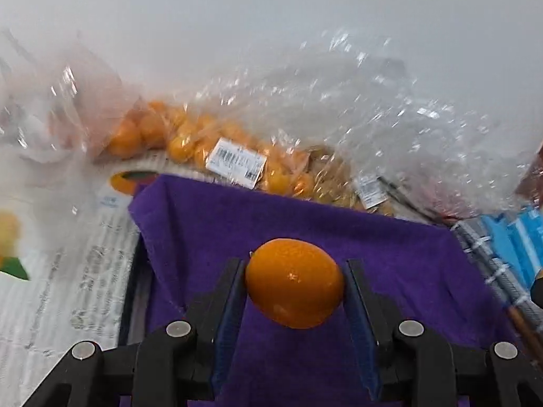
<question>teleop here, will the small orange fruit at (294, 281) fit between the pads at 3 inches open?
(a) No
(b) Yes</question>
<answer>b</answer>
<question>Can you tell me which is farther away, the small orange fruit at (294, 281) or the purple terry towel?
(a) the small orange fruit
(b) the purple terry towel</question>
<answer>b</answer>
